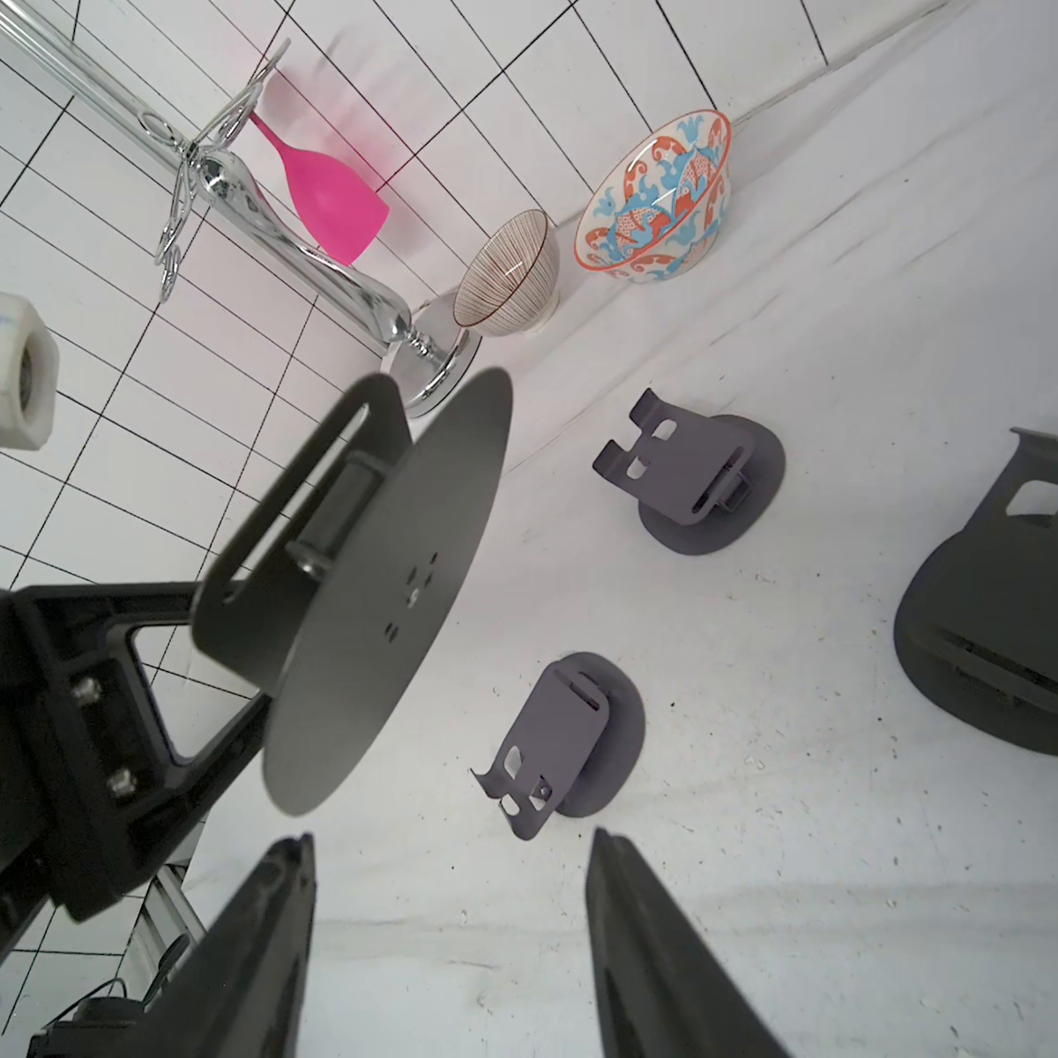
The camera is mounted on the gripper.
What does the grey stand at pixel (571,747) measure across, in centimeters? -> 6.8 centimeters
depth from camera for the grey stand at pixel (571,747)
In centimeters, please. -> 31.9 centimeters
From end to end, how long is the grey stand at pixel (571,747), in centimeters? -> 10.0 centimeters
